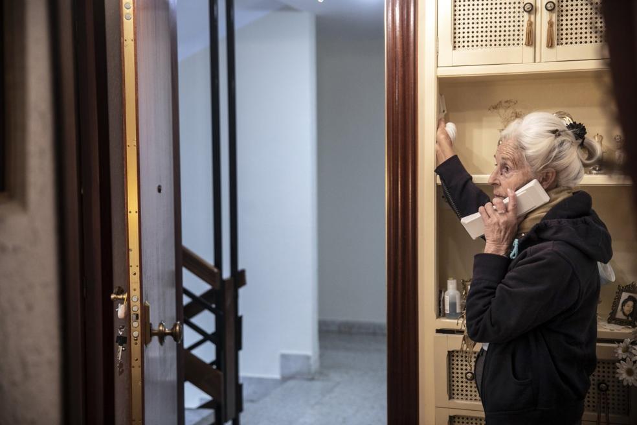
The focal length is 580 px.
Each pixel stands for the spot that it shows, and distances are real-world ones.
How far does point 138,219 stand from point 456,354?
1.13m

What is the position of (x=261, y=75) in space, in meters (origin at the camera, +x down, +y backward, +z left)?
(-0.98, -4.16, 0.41)

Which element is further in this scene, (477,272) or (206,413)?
(206,413)

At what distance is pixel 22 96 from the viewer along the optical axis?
1.82 m

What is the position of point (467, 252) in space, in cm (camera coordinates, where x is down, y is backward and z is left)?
(15, -214, -55)

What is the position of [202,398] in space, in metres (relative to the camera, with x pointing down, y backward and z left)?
(1.31, -4.10, 0.81)

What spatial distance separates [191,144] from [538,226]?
3.03 metres

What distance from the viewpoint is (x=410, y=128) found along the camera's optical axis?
190cm

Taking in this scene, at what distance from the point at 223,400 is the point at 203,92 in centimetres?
213

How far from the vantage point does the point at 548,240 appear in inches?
57.7

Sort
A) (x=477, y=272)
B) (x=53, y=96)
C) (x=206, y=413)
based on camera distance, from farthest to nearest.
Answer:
(x=206, y=413)
(x=53, y=96)
(x=477, y=272)

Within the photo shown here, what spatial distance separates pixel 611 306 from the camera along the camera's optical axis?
2021 mm

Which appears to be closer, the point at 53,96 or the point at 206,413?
the point at 53,96

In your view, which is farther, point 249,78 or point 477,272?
point 249,78

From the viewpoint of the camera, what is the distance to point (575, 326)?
1452mm

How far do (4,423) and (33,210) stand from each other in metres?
0.71

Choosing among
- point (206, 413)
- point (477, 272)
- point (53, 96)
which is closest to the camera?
point (477, 272)

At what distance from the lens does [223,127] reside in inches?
168

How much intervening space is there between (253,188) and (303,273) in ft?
2.33

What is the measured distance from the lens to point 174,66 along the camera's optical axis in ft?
6.38

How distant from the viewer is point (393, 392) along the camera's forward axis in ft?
6.49

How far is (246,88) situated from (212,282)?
177 centimetres

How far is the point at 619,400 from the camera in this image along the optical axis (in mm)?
1875
